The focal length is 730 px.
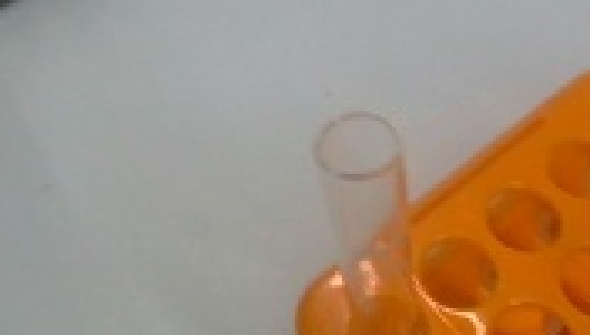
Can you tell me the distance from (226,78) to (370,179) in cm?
17.8

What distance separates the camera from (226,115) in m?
0.281

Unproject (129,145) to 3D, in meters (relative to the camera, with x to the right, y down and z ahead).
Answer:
(-0.064, -0.009, 0.278)

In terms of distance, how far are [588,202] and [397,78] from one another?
0.107m

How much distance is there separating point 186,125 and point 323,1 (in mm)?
84

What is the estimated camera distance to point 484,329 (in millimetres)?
175

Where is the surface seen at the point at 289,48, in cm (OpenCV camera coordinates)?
(-0.3, -4.9, 29.8)

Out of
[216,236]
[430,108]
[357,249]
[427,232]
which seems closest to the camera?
[357,249]

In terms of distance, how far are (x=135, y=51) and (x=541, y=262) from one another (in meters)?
0.190

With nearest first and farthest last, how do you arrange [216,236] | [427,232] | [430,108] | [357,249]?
[357,249], [427,232], [216,236], [430,108]

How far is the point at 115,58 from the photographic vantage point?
30.6 centimetres

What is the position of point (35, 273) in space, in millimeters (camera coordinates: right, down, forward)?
(-90, 36, 251)

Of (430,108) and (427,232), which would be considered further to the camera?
(430,108)

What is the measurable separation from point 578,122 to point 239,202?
0.371 feet

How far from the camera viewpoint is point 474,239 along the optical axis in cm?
18.8

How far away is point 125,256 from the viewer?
9.90 inches

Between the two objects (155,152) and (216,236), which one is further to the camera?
(155,152)

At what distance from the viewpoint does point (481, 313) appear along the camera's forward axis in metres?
0.178

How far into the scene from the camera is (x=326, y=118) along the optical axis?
27.6 cm

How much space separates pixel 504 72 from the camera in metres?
0.279

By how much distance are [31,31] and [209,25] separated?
84mm

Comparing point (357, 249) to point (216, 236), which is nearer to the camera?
point (357, 249)

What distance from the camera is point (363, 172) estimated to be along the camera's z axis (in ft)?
0.408
